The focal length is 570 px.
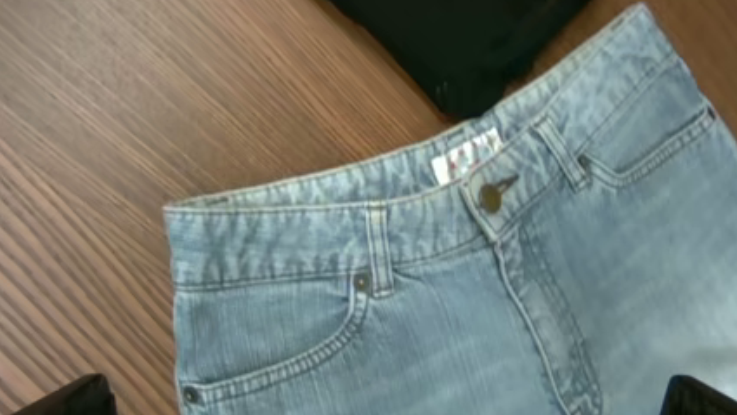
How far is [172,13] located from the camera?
30.2 cm

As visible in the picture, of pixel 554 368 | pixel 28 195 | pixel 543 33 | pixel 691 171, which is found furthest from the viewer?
pixel 691 171

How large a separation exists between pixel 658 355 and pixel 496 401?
12.4 centimetres

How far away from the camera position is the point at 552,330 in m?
0.35

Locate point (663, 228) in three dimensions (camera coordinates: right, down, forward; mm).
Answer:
(203, 14, 377)

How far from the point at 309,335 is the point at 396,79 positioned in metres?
0.16

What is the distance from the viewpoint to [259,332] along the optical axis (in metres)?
0.30

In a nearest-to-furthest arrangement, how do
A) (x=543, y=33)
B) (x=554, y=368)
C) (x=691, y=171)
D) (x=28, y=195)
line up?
(x=28, y=195), (x=543, y=33), (x=554, y=368), (x=691, y=171)

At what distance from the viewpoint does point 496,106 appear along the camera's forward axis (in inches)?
13.63

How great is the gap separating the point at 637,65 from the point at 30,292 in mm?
385

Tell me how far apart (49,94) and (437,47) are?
20.2 centimetres

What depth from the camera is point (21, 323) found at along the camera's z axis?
28.2 centimetres

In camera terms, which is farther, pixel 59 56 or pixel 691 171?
pixel 691 171

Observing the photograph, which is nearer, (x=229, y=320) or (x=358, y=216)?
(x=229, y=320)

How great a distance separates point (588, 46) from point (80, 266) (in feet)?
1.08

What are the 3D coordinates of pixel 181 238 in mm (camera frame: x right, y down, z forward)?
(-93, 15, 284)

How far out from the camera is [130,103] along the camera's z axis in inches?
11.65

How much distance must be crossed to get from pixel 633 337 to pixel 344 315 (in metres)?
0.20

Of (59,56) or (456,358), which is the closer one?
(59,56)

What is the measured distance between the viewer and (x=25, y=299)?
0.927ft

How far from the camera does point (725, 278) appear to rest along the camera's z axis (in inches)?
15.38

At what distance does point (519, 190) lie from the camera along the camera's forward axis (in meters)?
0.35

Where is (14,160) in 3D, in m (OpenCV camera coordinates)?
(-0.174, -0.023, 0.282)
